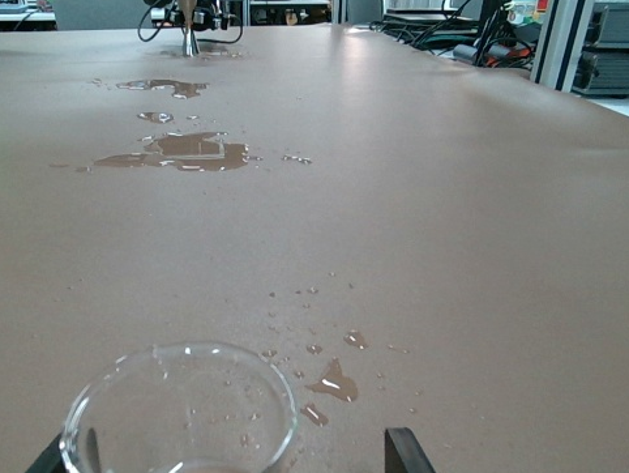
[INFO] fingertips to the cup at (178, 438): 28 mm
